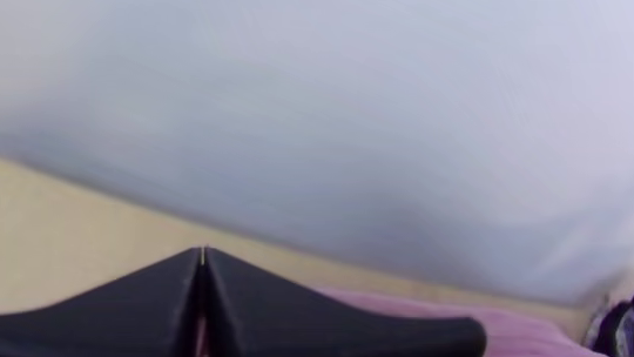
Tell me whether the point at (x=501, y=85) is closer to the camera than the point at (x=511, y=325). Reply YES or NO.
YES
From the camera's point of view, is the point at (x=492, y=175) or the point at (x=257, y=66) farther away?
the point at (x=492, y=175)
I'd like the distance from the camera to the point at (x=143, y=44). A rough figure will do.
about 34 cm
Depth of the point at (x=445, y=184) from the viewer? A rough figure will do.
about 48 cm
